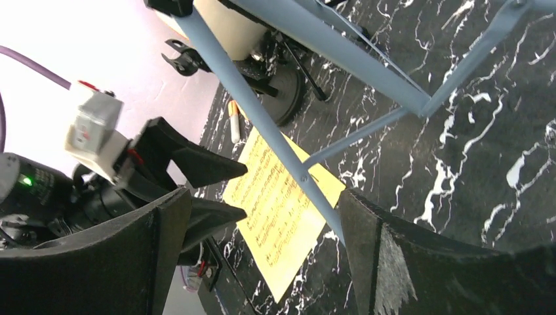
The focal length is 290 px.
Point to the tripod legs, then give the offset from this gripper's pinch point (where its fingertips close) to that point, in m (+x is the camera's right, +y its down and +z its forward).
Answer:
[262, 118], offset (-0.003, -0.046, 0.045)

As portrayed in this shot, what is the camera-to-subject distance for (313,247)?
1.300ft

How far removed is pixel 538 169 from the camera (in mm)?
223

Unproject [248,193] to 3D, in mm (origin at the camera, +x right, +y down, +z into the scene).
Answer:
(-59, 65, 568)

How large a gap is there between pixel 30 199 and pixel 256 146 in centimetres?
38.5

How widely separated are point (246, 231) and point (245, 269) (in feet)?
0.224

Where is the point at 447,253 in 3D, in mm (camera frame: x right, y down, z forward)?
(36, 20, 60)

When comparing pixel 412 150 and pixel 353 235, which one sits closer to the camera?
pixel 353 235

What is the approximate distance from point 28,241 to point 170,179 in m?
0.154

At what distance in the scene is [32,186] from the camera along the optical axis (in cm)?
24.4

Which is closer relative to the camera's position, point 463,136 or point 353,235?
point 353,235

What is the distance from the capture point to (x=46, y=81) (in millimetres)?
666

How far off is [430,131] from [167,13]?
0.890 ft

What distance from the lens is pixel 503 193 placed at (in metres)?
0.238

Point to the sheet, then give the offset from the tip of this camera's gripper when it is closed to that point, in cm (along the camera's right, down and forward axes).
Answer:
(282, 203), offset (1.4, 5.5, 32.6)

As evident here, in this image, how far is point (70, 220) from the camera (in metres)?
0.289

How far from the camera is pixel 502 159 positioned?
0.244 metres

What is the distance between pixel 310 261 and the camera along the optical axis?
15.61 inches

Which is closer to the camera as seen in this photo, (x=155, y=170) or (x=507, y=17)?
(x=507, y=17)
